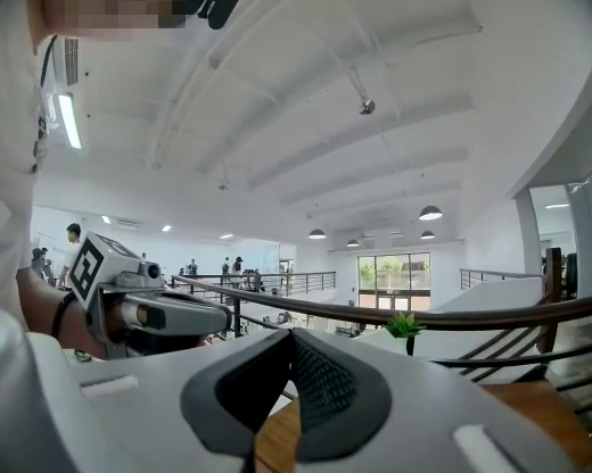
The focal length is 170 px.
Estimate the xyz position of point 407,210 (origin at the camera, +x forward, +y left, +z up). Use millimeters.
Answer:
(5739, -4094, 983)

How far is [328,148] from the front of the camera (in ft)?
11.72

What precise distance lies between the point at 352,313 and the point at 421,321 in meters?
0.35

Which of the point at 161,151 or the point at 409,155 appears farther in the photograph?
the point at 409,155

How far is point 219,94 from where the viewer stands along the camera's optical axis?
215.9 centimetres

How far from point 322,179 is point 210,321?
512.4 centimetres

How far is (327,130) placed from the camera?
3.14 m

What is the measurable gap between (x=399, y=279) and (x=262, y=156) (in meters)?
6.33

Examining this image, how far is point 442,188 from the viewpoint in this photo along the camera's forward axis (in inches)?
168.13

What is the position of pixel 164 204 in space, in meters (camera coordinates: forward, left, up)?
(4.046, 3.617, 0.938)

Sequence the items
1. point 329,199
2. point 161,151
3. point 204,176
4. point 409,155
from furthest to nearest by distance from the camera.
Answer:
point 329,199
point 204,176
point 409,155
point 161,151

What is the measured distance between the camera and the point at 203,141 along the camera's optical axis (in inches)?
123.40

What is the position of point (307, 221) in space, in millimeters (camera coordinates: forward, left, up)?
(6482, -450, 585)

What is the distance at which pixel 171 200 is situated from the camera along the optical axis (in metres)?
4.13

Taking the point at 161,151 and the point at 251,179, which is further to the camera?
the point at 251,179

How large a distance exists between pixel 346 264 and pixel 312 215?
7.658 ft

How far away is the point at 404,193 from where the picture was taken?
15.959ft

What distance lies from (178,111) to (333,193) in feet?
15.10

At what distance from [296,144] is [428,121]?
107.45 inches

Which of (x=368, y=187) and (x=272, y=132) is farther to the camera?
(x=368, y=187)

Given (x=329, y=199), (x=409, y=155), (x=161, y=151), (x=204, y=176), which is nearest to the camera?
(x=161, y=151)

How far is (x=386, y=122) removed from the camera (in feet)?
9.04

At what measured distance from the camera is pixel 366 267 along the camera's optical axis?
6.39m
